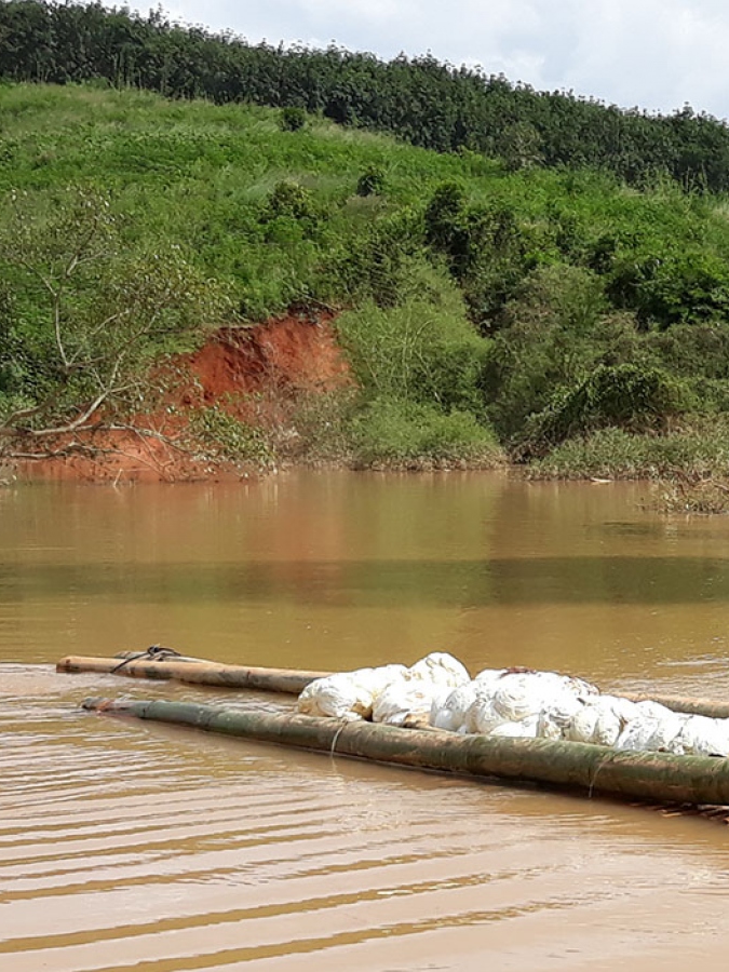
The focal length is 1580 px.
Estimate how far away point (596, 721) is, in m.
5.715
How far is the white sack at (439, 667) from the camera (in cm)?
682.4
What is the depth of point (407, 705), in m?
6.449
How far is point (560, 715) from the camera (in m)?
5.777
